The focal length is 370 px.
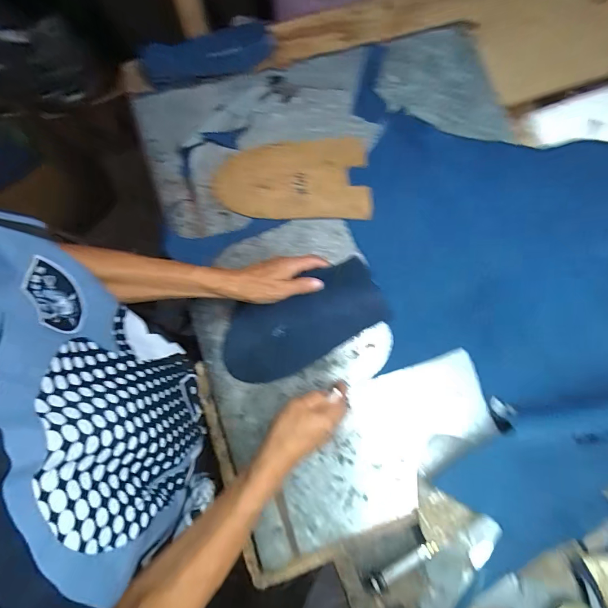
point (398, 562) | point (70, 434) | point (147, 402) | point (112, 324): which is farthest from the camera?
point (398, 562)

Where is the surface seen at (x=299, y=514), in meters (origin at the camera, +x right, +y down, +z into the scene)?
(-0.007, 0.294, 0.511)

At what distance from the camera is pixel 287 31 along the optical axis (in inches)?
26.47

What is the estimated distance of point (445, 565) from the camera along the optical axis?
1.796 feet

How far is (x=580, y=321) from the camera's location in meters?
0.583

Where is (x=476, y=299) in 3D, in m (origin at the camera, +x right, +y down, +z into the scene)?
(0.302, -0.008, 0.638)

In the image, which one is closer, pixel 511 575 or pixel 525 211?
pixel 511 575

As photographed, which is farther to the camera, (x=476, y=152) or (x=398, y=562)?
(x=476, y=152)

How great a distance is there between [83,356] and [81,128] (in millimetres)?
1456

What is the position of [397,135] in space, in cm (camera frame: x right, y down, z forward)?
(16.4, -29.7, 64.4)

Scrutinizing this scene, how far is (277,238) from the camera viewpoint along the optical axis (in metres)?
0.598

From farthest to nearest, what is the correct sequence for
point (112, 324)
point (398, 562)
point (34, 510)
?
point (398, 562) > point (112, 324) > point (34, 510)

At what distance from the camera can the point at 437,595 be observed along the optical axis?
0.530 m

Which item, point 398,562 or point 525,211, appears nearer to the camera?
point 398,562

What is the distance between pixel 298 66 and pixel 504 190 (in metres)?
0.429

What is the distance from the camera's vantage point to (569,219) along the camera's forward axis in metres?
0.628

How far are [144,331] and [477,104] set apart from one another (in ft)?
2.211

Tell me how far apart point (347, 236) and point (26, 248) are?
434mm

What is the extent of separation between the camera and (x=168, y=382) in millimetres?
420

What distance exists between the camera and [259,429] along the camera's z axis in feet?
1.747

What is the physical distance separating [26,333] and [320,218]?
1.437ft

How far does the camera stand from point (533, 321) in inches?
23.63

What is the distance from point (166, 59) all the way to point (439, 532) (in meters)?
0.881
